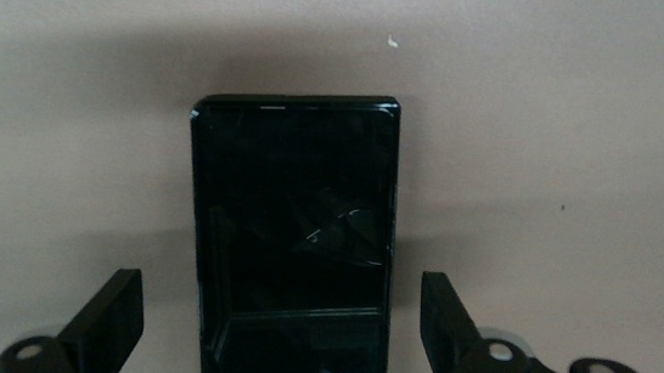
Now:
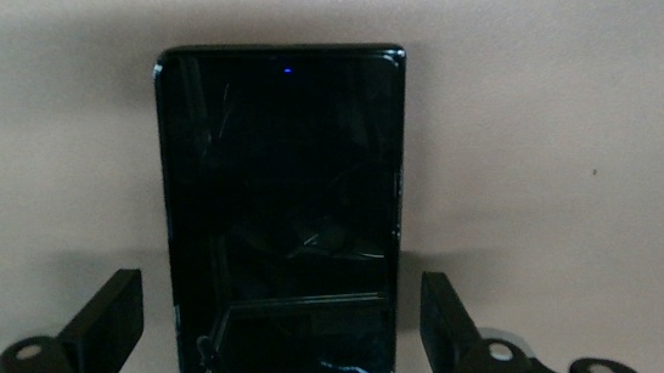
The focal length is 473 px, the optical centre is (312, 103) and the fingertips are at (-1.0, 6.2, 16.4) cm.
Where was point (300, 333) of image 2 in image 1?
[300, 346]
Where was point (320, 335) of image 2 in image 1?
[319, 349]
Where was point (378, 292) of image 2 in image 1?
[377, 307]
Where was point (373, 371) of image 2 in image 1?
out of view
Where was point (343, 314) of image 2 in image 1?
[341, 329]
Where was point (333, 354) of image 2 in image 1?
[332, 360]
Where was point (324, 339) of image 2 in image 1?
[323, 352]
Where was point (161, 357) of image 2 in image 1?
[186, 337]
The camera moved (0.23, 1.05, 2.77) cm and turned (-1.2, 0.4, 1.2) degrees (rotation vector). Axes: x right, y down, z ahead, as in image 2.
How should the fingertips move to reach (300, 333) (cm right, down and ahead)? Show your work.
Same point in image 1: (300, 346)
Lens distortion: small
With the camera's turn undone = (300, 346) rotated by (1.2, -0.4, -1.2) degrees = (302, 334)
Parallax in x = 302 − 300 = 2 px, too small to triangulate
Estimated depth ≈ 14.6 cm
Right of the camera = (x − centre x) × depth / focal length = (300 − 312) × 14.6 / 473 = -0.4 cm
Down from the camera = (y − centre y) × depth / focal length = (333 − 103) × 14.6 / 473 = 7.1 cm
From the fingertips = (right, down, depth) − fingertips = (-0.4, 7.1, 14.6) − (-1.0, 6.2, 16.4) = (0.6, 0.9, -1.8) cm
If I closed now, would that point be between the fingertips? yes
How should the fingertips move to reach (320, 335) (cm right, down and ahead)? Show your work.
Same point in image 1: (319, 349)
Lens distortion: small
With the camera's turn undone = (319, 349) rotated by (1.2, -0.4, -1.2) degrees = (321, 336)
Parallax in x = 321 − 320 = 1 px, too small to triangulate
Estimated depth ≈ 14.7 cm
Right of the camera = (x − centre x) × depth / focal length = (320 − 312) × 14.7 / 473 = 0.2 cm
Down from the camera = (y − centre y) × depth / focal length = (335 − 103) × 14.7 / 473 = 7.2 cm
From the fingertips = (right, down, depth) − fingertips = (0.2, 7.2, 14.7) − (-1.0, 6.2, 16.4) = (1.2, 1.0, -1.7) cm
If I closed now, would that point be between the fingertips? yes
